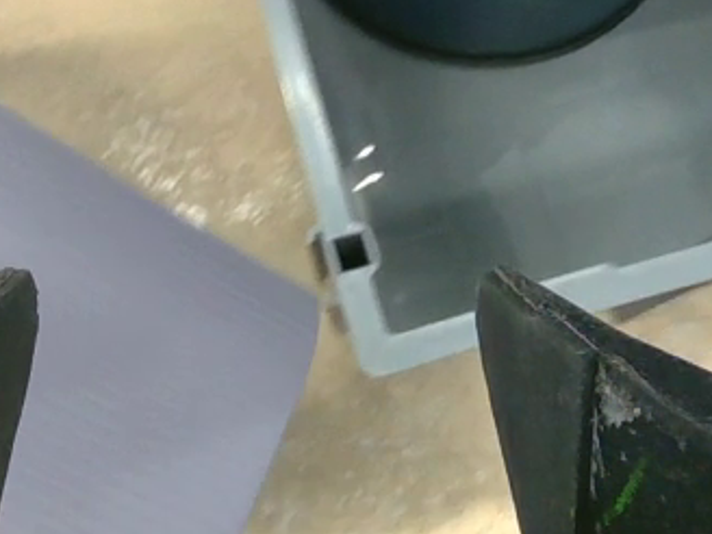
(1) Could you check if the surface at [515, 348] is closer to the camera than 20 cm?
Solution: Yes.
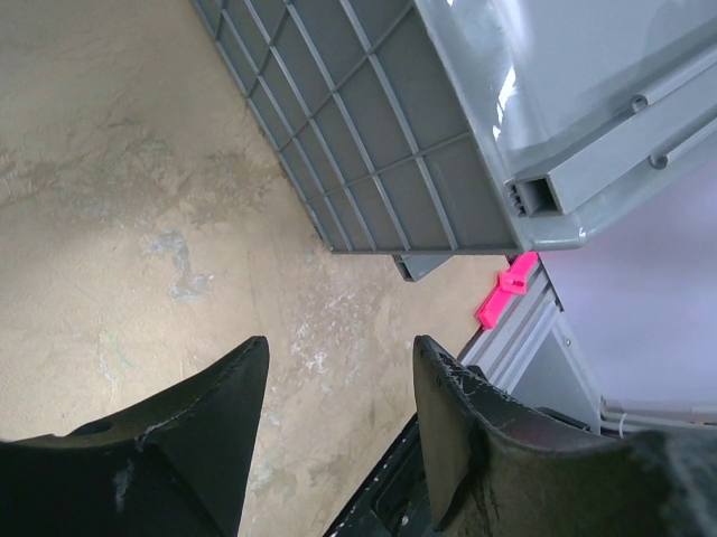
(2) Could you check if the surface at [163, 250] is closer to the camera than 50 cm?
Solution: Yes.
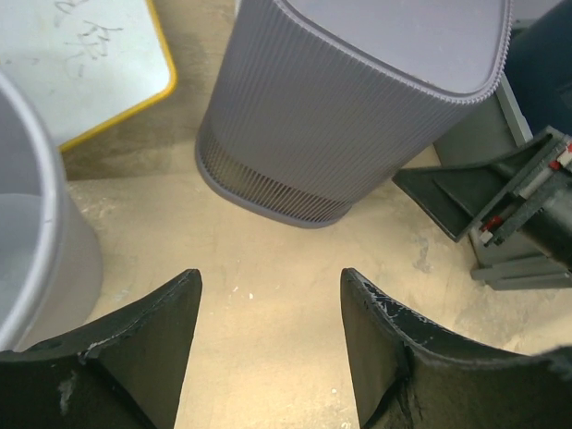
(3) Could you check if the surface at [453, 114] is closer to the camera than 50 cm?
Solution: Yes.
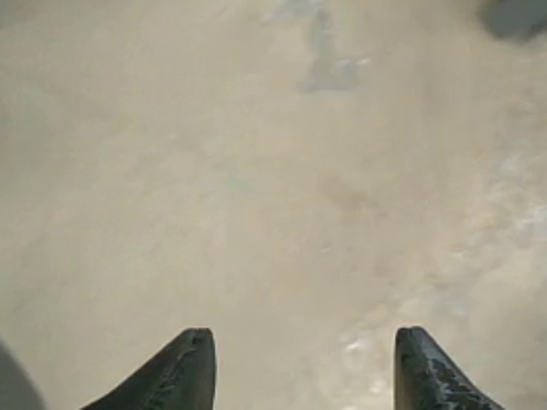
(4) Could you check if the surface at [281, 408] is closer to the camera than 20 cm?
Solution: No.
